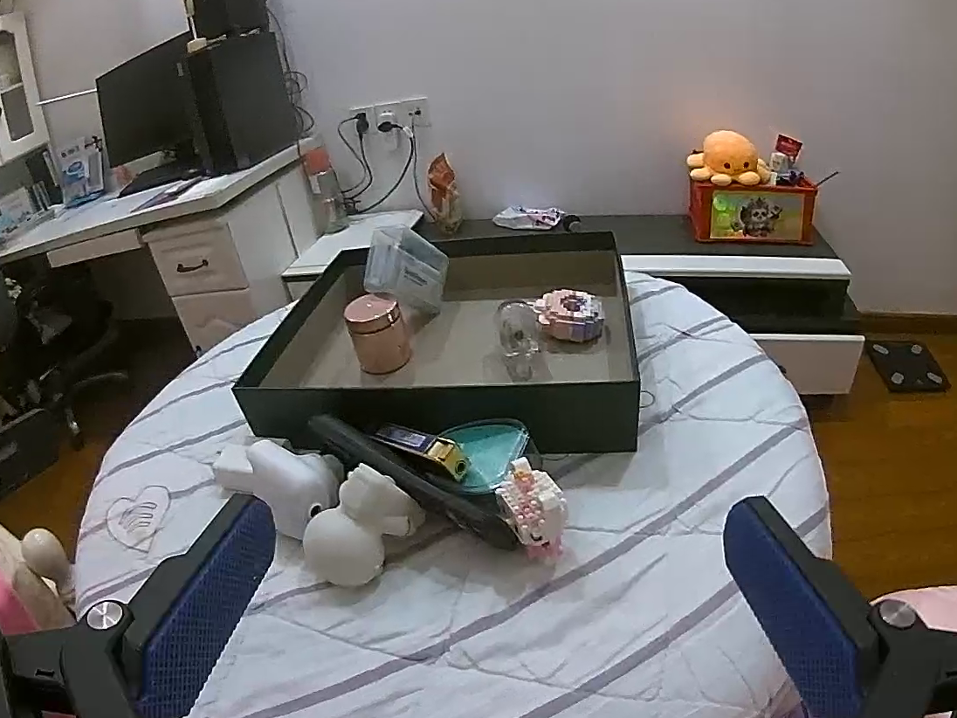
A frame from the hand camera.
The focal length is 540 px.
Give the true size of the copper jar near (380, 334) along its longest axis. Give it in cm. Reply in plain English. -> The longest visible dimension of the copper jar near (380, 334) is 6.9 centimetres.
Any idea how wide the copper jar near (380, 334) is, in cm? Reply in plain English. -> Width-wise, the copper jar near (380, 334) comes in at 4.7 centimetres.
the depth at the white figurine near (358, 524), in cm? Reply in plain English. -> The depth of the white figurine near (358, 524) is 27.0 centimetres.
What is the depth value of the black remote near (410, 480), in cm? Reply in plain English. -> Measured from the camera, the black remote near (410, 480) is 27.9 centimetres away.
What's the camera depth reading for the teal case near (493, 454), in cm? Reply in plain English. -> From the lens, the teal case near (493, 454) is about 30.6 centimetres away.
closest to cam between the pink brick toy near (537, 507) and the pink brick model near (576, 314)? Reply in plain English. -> Of the pink brick toy near (537, 507) and the pink brick model near (576, 314), the lower depth value goes to the pink brick toy.
